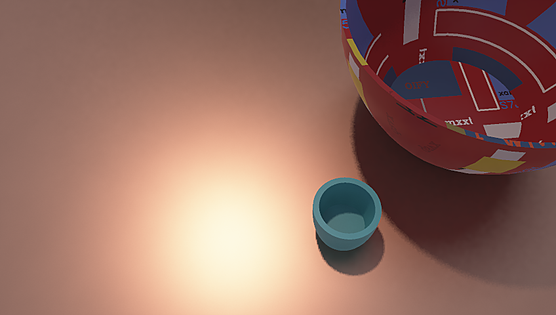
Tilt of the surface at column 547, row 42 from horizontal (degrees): 61
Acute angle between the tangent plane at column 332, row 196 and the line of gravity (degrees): 7
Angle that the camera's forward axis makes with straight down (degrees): 32
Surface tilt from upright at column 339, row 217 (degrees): 90
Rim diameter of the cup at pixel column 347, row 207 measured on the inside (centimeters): 4.0
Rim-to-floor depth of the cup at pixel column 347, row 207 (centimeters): 2.9
